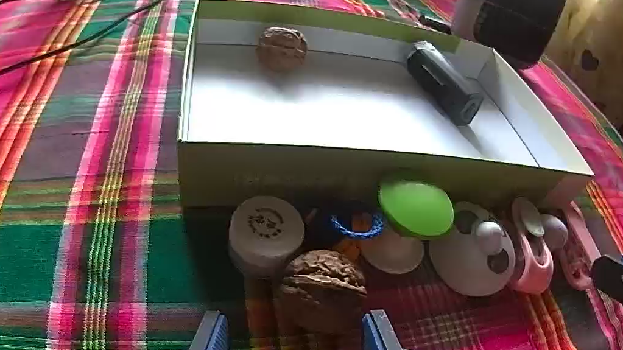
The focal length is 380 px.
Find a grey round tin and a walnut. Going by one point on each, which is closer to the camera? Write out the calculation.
Grey round tin: pixel (264, 234), depth ~ 13.3 cm
Walnut: pixel (282, 49), depth ~ 20.8 cm
Comparison: 13.3 < 20.8
Closer: grey round tin
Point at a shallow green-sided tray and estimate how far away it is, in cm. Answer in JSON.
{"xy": [355, 171], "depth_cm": 14.7}
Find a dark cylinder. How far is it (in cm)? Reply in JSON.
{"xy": [444, 89], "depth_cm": 22.6}
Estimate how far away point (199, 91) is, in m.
0.20
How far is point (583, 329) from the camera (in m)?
0.16
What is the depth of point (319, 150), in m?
0.14
